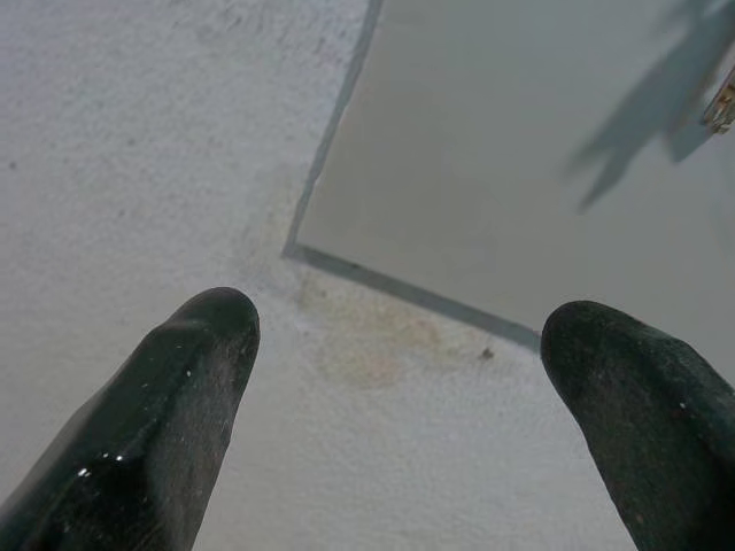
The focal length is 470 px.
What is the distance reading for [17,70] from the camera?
0.17 meters

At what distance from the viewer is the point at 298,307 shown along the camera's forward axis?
0.20 metres

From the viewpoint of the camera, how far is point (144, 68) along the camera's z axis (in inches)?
6.47

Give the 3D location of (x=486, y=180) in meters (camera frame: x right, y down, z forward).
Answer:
(0.042, -0.036, 0.169)

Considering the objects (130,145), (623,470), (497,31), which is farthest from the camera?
(130,145)

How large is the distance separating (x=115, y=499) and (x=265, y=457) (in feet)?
0.61

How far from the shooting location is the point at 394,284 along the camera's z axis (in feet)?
0.62

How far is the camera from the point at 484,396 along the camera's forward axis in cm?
20.8

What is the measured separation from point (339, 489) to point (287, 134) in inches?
6.82

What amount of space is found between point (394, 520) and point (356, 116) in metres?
0.20

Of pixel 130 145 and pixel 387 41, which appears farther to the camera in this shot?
pixel 130 145

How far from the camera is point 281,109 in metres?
0.17

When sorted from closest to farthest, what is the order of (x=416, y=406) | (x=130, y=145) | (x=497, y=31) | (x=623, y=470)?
1. (x=623, y=470)
2. (x=497, y=31)
3. (x=130, y=145)
4. (x=416, y=406)

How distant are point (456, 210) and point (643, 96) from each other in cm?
7.2

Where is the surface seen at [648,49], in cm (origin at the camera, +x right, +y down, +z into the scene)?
(9.0, -7.5, 14.9)

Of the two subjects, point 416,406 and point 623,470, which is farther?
point 416,406

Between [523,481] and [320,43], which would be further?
[523,481]

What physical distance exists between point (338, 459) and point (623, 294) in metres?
0.15

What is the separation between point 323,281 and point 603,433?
12.8 centimetres

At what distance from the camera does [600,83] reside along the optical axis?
0.505 ft

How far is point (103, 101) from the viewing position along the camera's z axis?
170 millimetres

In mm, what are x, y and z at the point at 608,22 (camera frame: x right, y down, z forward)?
(76, -82, 147)

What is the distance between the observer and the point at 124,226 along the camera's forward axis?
188mm
